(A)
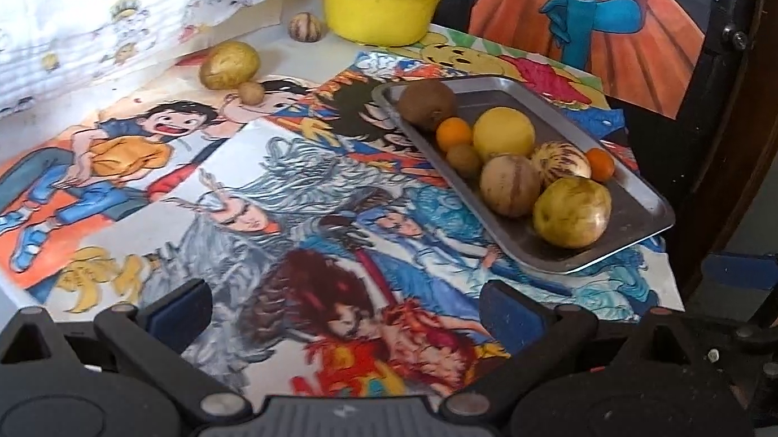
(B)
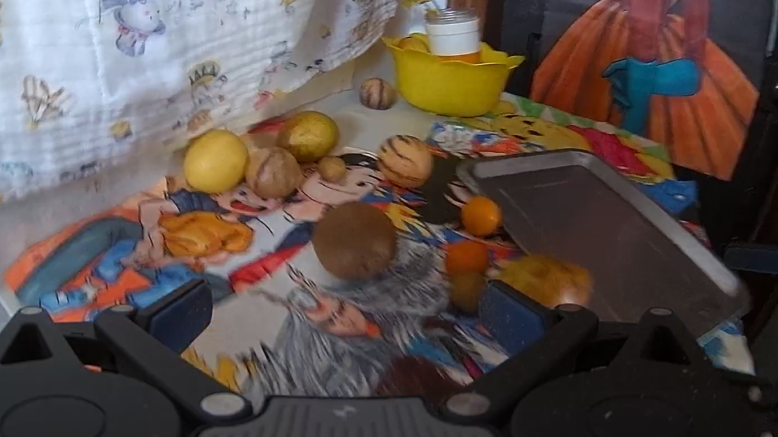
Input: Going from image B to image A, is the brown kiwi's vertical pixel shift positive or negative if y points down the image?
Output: negative
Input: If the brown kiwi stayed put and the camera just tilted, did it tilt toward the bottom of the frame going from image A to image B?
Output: no
